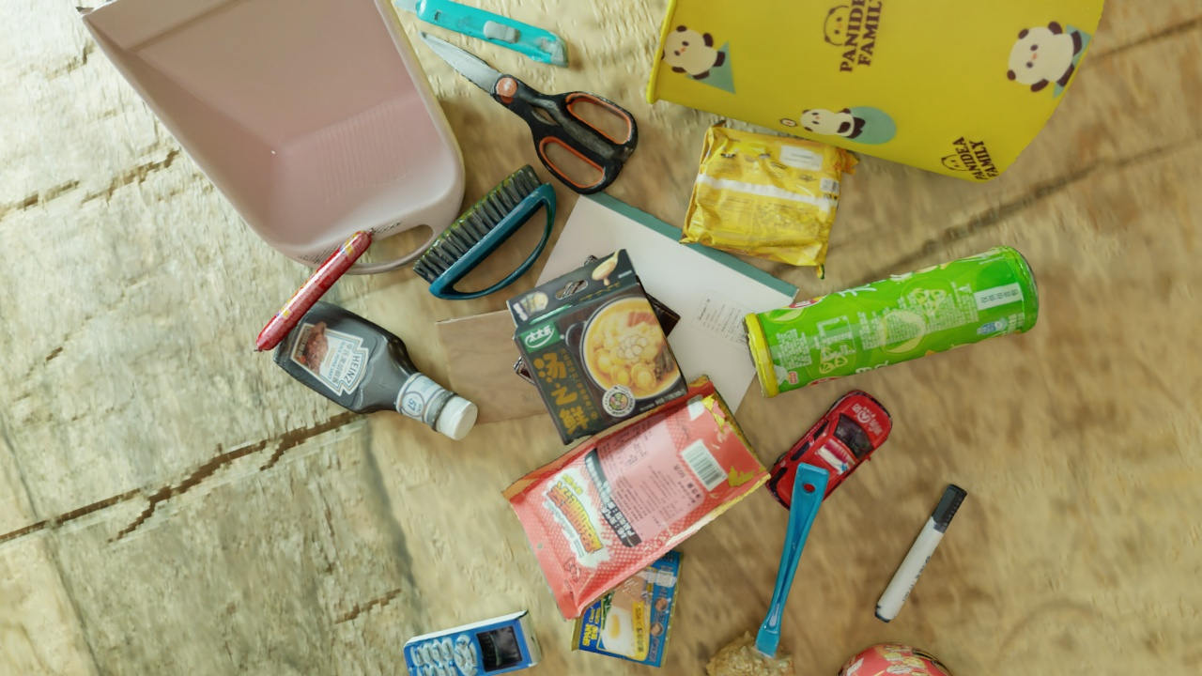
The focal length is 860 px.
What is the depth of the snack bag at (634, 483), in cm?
71.4
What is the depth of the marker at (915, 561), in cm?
72.4
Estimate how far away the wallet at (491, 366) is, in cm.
76.9
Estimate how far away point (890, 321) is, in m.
0.651
